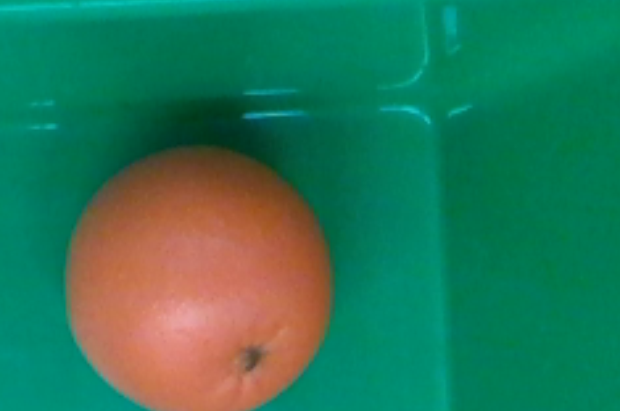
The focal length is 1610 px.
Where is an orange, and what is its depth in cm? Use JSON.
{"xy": [201, 272], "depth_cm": 39.8}
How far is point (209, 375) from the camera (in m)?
0.406
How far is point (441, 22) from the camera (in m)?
0.376
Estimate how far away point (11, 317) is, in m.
0.463
